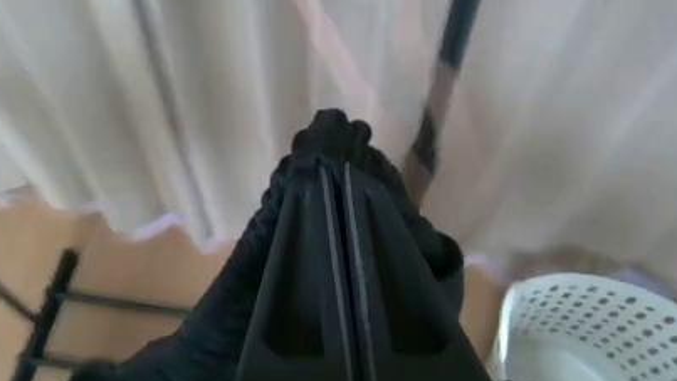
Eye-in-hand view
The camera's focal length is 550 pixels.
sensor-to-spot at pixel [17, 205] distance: 1417 millimeters
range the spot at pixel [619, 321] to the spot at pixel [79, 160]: 1120 millimeters
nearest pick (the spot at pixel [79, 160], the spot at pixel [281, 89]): The spot at pixel [281, 89]
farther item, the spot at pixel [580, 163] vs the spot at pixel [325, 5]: The spot at pixel [580, 163]
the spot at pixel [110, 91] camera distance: 989 millimeters
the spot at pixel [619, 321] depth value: 1083 millimeters
